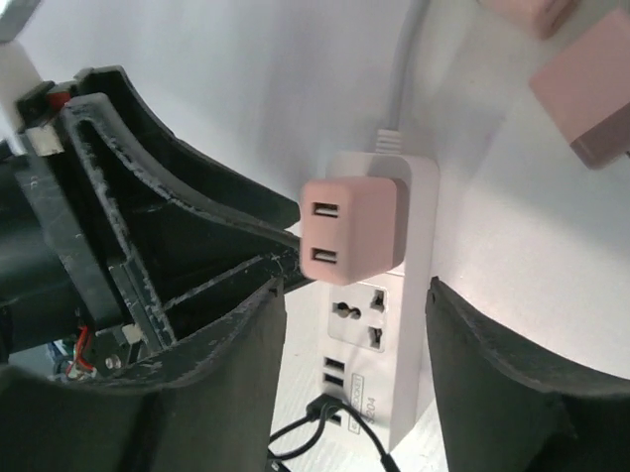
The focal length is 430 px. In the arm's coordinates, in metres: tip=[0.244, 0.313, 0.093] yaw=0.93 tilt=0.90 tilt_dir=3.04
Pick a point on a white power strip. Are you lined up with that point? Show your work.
White power strip: pixel (373, 309)
Going straight down, the gripper lands at: (410, 264)
Error right in the image ≈ -0.025 m
Error up in the image ≈ -0.028 m
Image right, in the arm's axes = (cos(yaw), sin(yaw)) = (cos(0.93), sin(0.93)) = (0.598, 0.802)
Image up, in the arm's axes = (-sin(yaw), cos(yaw)) = (-0.802, 0.598)
Move = error right · image right + error up · image up = -0.025 · (0.598, 0.802) + (-0.028) · (-0.802, 0.598) = (0.008, -0.037) m
Target = tip + move = (0.244, 0.313) + (0.008, -0.037) = (0.252, 0.276) m
Length of the move = √(0.008² + (-0.037)²) = 0.038 m
Lined up (within 0.02 m)? 0.038 ≥ 0.02, so no
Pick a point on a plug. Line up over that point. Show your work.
Plug: pixel (355, 207)
Going straight down, the gripper lands at: (410, 264)
Error right in the image ≈ -0.008 m
Error up in the image ≈ 0.026 m
Image right, in the arm's axes = (cos(yaw), sin(yaw)) = (cos(0.93), sin(0.93)) = (0.598, 0.802)
Image up, in the arm's axes = (-sin(yaw), cos(yaw)) = (-0.802, 0.598)
Move = error right · image right + error up · image up = -0.008 · (0.598, 0.802) + 0.026 · (-0.802, 0.598) = (-0.026, 0.009) m
Target = tip + move = (0.244, 0.313) + (-0.026, 0.009) = (0.218, 0.322) m
Length of the move = √((-0.026)² + 0.009²) = 0.028 m
Lined up to begin with (within 0.02 m)? 0.028 ≥ 0.02, so no
